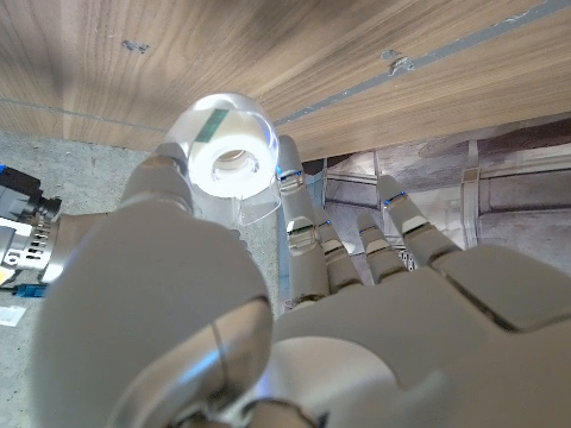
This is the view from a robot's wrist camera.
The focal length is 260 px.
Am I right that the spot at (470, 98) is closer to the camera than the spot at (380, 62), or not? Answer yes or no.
No.
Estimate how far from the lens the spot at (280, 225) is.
898 millimeters.
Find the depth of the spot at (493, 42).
215 millimeters.
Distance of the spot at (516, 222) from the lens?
370 millimeters.
